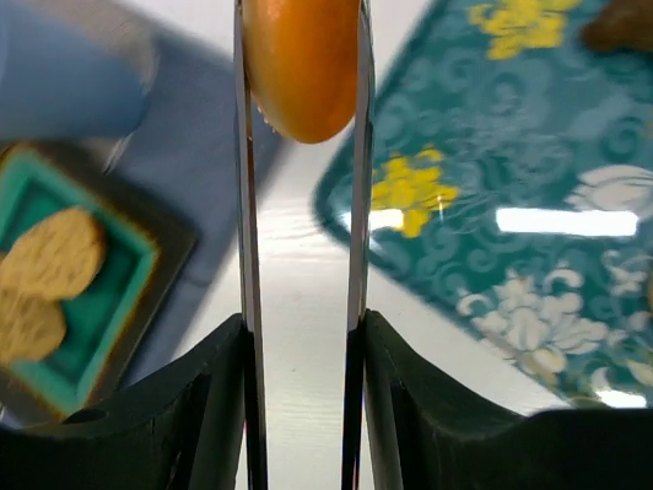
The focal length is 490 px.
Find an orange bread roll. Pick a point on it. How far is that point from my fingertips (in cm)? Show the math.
Where the fingertips would meet: at (307, 320), depth ≈ 14.9 cm
Orange bread roll: at (301, 52), depth ≈ 16.0 cm
Forward = object depth − fingertip depth = 16.0 − 14.9 = 1.1 cm
Right of the fingertips ≈ -0.2 cm
Down from the fingertips ≈ -8.7 cm
Total distance = √(forward² + right² + down²) = √(1.1² + (-0.2)² + (-8.7)²) = 8.8 cm
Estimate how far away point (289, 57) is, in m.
0.161
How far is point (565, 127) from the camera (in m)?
0.274
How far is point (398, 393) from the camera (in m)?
0.083
